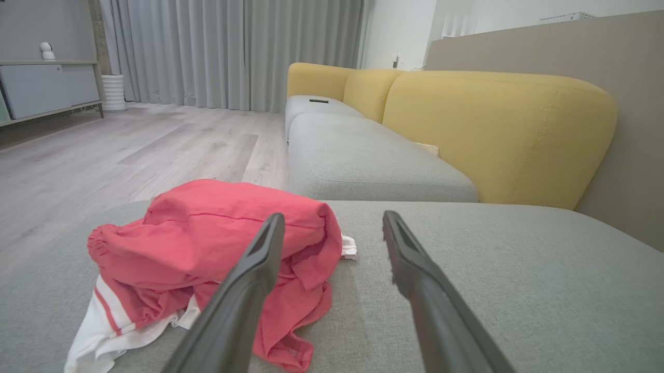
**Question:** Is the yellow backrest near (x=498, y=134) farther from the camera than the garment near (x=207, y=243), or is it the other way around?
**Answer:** the yellow backrest

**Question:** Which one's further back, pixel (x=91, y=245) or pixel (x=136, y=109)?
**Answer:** pixel (x=136, y=109)

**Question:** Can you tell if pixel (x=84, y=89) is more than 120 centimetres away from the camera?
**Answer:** yes

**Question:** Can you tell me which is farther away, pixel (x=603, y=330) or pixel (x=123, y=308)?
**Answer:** pixel (x=603, y=330)

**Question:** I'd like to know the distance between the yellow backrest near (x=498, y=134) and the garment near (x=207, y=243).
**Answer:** 88.9 centimetres

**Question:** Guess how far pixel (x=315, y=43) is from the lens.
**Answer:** 336.9 centimetres

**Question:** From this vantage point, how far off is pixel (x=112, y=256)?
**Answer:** 20.6 centimetres

